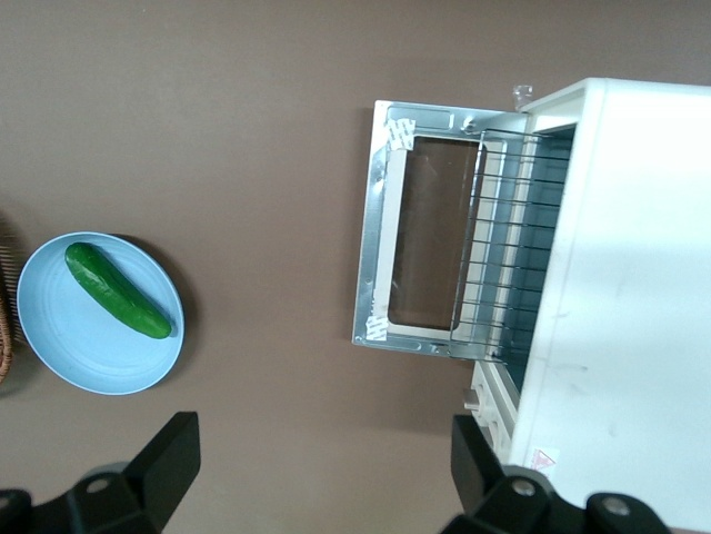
How far does the blue plate seen at 67,356 lie from the point of view of this shot?
23.0 inches
Estimate the true distance between pixel 668,101 and pixel 60,218.
25.9 inches
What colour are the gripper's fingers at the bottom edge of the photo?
The gripper's fingers are black.
What's the camera depth reading for pixel 590,129?
11.6 inches
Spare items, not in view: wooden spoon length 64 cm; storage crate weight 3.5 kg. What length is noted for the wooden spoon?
The wooden spoon's length is noted as 64 cm.
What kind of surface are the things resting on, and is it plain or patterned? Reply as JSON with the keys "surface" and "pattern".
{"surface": "brown tabletop", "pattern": "plain"}
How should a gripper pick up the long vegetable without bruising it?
Grip gently around its middle
How far apart are the blue plate seen at 67,356 and pixel 590,129 in real space, point to point?
26.4 inches
